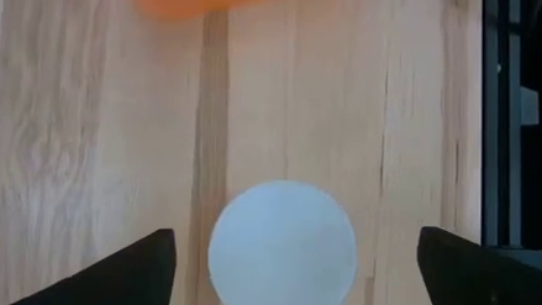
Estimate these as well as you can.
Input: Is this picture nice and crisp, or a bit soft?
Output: It's a bit soft, with fine details looking blurred.
Input: Let me check the distance from the spot at column 399, row 1 to the spot at column 317, row 177. [inches]
Output: 4 inches.
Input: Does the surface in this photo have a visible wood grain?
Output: Yes, wood grain runs along the pale boards.
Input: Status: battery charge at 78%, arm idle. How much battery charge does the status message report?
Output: 78%
Input: Not the pixel distance, the real one: how far is the spot at column 143, row 126 from the black frame rail @ column 503, row 98? [inches]
Output: 7 inches.
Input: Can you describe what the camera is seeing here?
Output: The camera looks down at a light wooden surface with a pale, round object near the bottom, between two dark gripper fingers. Part of something orange shows at the top edge, and a black structure runs along the right side.
